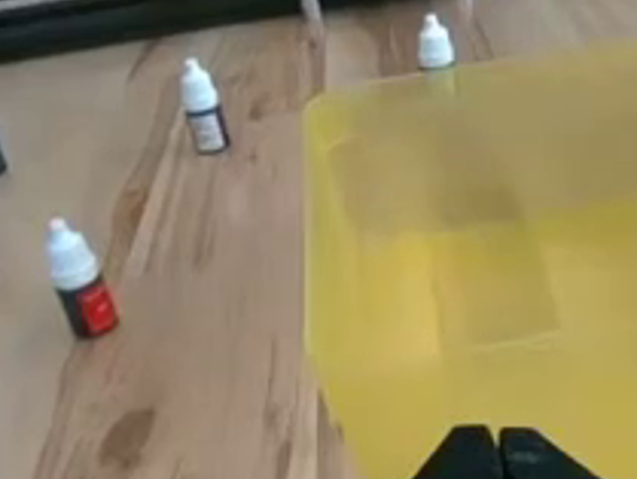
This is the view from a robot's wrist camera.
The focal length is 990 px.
I'd like the distance from the camera to the spot at pixel <193, 44>. Report lengths in cm. Roughly is fine. Say it as you would aloud. seventy-two centimetres
I'd like the distance from the camera to the spot at pixel <211, 385>. Report lengths in cm. Roughly is fine. Say it as you would aloud. thirty-six centimetres
I'd like the distance from the camera to the spot at pixel <163, 169>. Report lengths in cm. Roughly is fine. Say it as you would aloud. fifty-four centimetres
